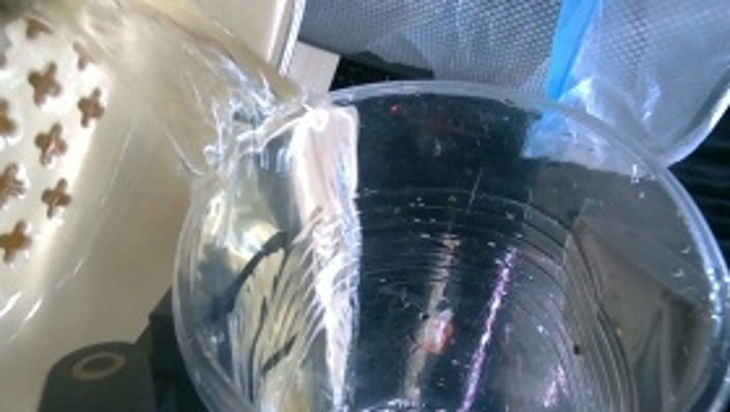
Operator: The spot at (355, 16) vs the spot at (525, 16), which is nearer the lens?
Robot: The spot at (525, 16)
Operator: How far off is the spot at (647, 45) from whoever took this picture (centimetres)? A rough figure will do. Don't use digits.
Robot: Twenty-five centimetres
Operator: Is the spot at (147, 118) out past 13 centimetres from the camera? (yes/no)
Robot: No
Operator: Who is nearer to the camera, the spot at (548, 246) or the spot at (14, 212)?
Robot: The spot at (14, 212)
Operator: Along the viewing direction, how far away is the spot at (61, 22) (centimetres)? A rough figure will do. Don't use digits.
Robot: Nine centimetres
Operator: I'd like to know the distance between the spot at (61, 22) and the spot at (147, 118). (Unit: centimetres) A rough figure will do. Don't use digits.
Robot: Two centimetres
